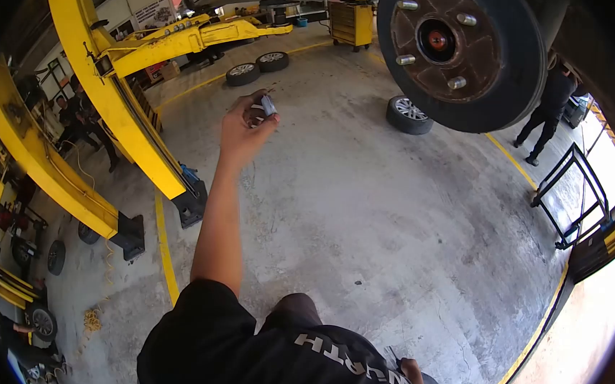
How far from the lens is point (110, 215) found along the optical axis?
4.241 ft

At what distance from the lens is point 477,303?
1.163 meters

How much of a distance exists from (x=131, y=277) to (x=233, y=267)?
185.5 centimetres

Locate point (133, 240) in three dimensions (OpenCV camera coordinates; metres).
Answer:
(-1.648, 0.450, 1.568)

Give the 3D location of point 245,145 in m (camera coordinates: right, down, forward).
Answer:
(-0.099, -0.074, 0.338)

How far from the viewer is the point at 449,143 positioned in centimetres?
199.1

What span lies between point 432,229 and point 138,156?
2.178m

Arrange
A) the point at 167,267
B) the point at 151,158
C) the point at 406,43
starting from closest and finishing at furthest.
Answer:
the point at 406,43 → the point at 151,158 → the point at 167,267

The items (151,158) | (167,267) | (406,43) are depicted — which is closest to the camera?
(406,43)

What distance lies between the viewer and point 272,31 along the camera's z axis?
55.4 cm

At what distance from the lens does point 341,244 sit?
1.581 metres

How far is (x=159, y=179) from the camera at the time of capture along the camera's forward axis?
4.212 feet

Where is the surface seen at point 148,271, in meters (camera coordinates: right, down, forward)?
(-1.378, 0.685, 1.449)

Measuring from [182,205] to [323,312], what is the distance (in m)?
1.379

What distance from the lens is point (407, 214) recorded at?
1.664 metres

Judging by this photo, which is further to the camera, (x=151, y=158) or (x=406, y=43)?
(x=151, y=158)

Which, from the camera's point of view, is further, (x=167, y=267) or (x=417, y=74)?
(x=167, y=267)

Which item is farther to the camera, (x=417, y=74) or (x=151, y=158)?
(x=151, y=158)

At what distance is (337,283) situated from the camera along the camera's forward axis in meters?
1.414

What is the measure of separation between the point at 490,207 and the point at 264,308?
2153 millimetres

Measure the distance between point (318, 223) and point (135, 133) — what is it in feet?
4.674

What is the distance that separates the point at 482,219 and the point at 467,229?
219 millimetres

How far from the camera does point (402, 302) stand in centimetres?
131.2
